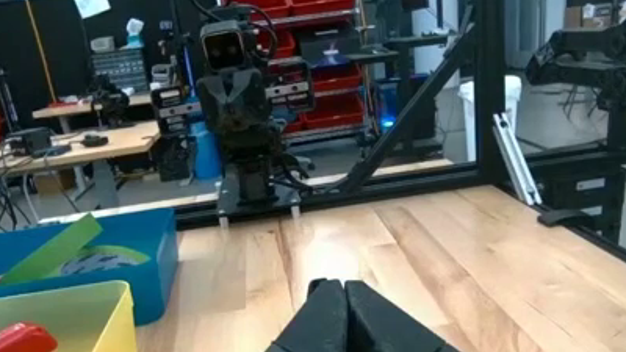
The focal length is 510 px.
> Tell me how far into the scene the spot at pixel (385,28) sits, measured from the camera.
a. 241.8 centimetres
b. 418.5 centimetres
b.
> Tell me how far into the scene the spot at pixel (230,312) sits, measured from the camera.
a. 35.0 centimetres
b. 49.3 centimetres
b.
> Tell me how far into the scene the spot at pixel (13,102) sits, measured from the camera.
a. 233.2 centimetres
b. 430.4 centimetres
b.
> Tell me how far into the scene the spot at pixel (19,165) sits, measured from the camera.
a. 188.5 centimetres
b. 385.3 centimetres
a.
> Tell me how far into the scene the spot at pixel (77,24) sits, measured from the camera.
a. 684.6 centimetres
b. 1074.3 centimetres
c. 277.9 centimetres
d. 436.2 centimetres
d.
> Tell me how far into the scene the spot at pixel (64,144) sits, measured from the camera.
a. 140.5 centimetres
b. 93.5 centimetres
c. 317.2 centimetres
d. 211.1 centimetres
d.
